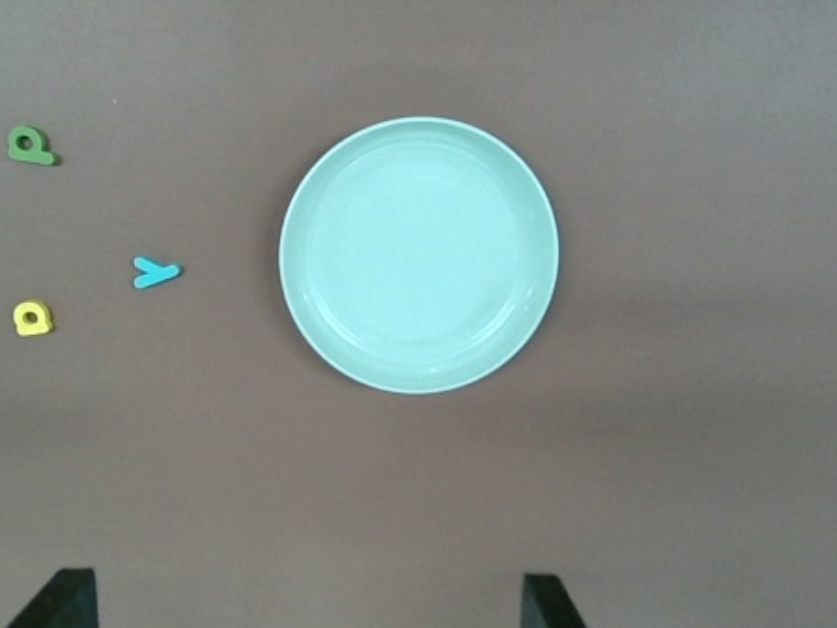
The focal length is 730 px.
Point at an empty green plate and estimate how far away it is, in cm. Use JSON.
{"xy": [417, 255], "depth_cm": 53.4}
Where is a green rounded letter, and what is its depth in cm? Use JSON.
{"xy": [32, 146], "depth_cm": 51.4}
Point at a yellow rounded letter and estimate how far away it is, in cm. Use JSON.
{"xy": [32, 318], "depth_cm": 54.9}
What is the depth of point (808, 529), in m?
0.593
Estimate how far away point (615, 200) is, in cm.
52.7
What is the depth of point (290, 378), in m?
0.562
